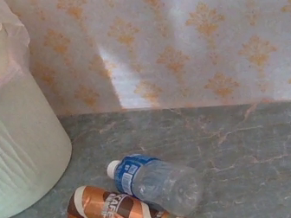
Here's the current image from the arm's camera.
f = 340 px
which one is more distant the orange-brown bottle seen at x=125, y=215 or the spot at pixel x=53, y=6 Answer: From the camera's viewpoint, the farther of the orange-brown bottle seen at x=125, y=215 and the spot at pixel x=53, y=6 is the spot at pixel x=53, y=6.
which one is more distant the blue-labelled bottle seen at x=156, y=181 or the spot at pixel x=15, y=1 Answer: From the camera's viewpoint, the farther of the blue-labelled bottle seen at x=156, y=181 and the spot at pixel x=15, y=1 is the spot at pixel x=15, y=1.
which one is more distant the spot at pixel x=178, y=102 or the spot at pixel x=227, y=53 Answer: From the camera's viewpoint, the farther of the spot at pixel x=178, y=102 and the spot at pixel x=227, y=53 is the spot at pixel x=178, y=102.
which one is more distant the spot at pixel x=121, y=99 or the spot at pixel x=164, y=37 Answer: From the camera's viewpoint, the farther of the spot at pixel x=121, y=99 and the spot at pixel x=164, y=37 is the spot at pixel x=121, y=99.
